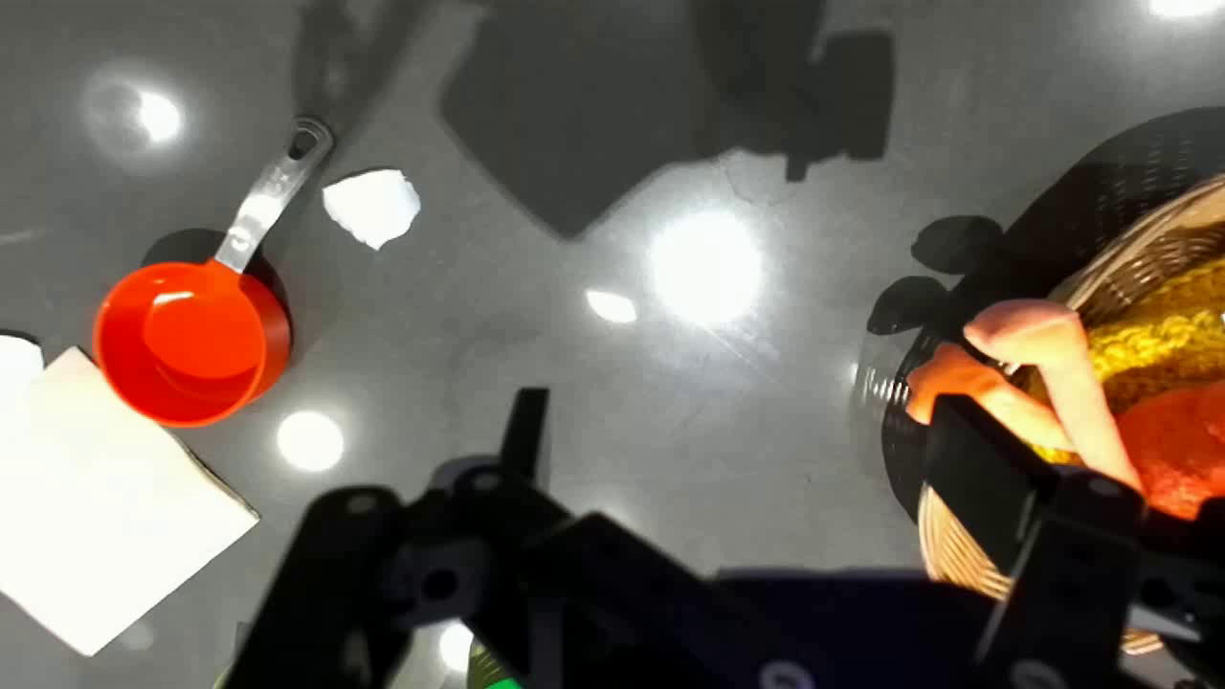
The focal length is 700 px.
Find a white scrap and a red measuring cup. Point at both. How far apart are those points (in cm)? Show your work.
White scrap: at (373, 206), depth ~ 32.9 cm
Red measuring cup: at (191, 344), depth ~ 36.0 cm
Gap in the image plane ~ 12.2 cm
Depth gap = 36.0 - 32.9 = 3.1 cm
Distance = sqrt(gap in the image plane**2 + depth gap**2) = sqrt(12.2**2 + 3.1**2) = 12.6 cm
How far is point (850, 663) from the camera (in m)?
0.080
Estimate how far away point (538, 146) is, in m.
0.314
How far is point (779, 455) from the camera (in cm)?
35.4
